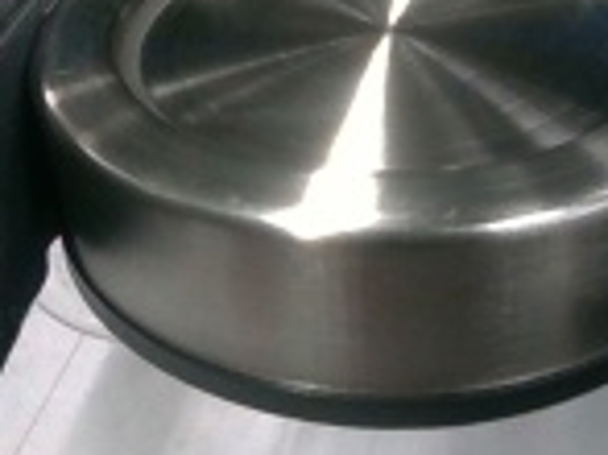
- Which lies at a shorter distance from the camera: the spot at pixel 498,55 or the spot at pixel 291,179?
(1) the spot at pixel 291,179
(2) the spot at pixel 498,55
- 1
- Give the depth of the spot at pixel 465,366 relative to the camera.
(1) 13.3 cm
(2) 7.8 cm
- 2
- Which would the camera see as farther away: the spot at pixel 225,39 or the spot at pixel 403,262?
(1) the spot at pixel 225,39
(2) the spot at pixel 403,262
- 1
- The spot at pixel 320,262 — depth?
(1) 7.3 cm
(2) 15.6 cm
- 1
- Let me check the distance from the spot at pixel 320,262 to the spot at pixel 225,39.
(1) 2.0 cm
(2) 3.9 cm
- 2
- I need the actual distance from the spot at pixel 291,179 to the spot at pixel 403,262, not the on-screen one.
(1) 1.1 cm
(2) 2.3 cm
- 1
